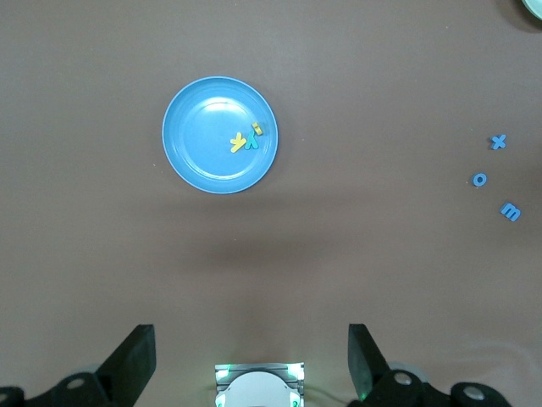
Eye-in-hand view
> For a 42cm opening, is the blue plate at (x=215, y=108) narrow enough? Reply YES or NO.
YES
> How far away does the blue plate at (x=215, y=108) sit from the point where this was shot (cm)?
56.8cm
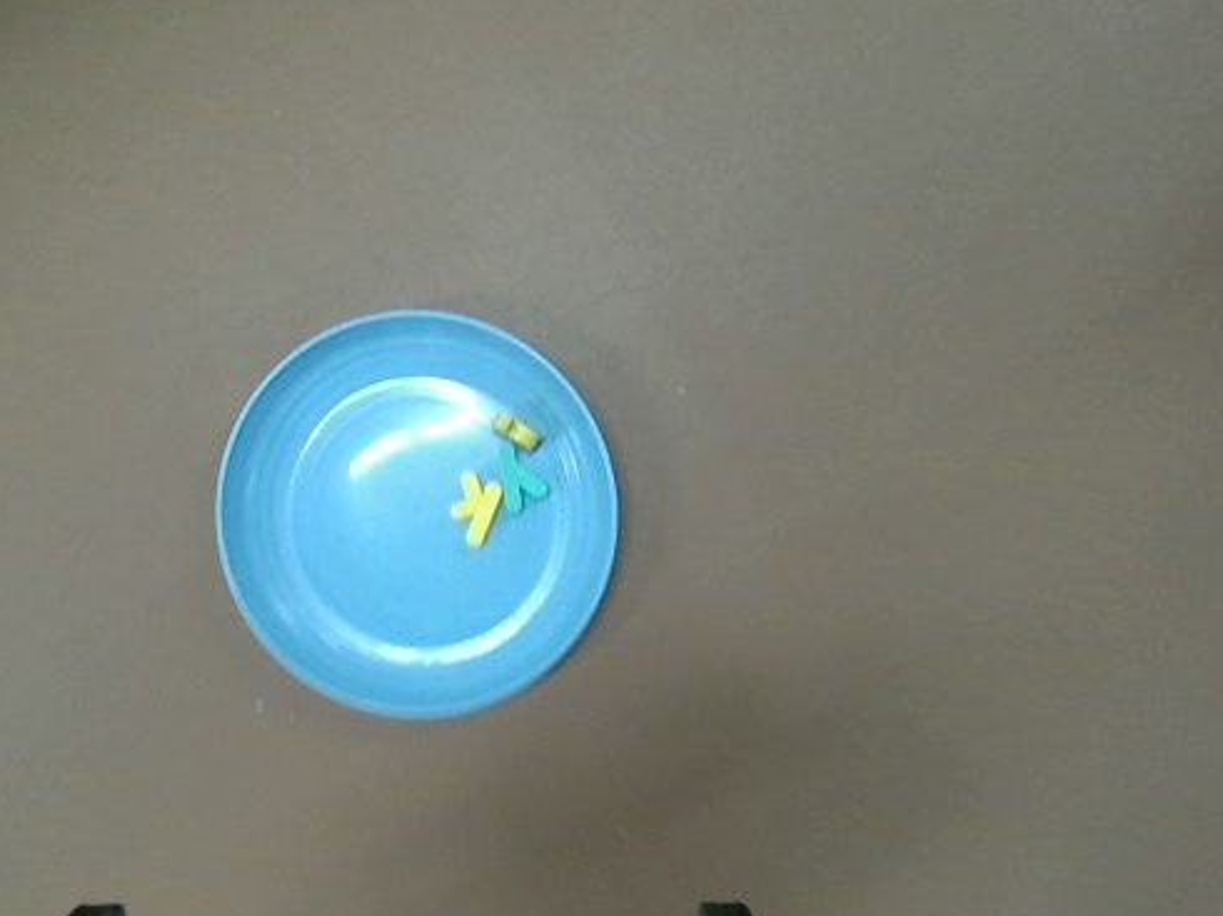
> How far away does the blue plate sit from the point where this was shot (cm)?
49.7cm
